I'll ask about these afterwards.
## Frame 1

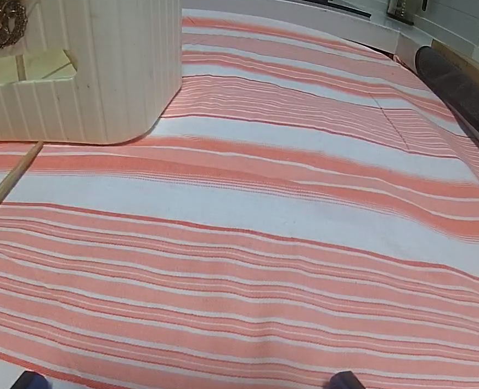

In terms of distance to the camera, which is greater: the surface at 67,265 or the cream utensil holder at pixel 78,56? the cream utensil holder at pixel 78,56
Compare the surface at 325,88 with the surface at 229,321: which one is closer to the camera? The surface at 229,321 is closest.
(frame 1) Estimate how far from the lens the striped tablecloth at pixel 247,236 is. Depth: 15.3 cm.
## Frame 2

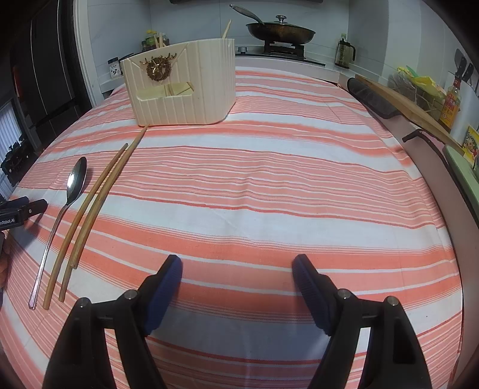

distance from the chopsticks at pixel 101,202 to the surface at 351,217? Looks like 24.1 cm.
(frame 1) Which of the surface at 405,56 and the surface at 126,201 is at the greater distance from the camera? The surface at 405,56.
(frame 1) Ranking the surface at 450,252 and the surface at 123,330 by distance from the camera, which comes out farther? Probably the surface at 450,252.
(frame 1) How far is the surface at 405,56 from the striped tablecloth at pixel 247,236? Just about 51.7 cm.
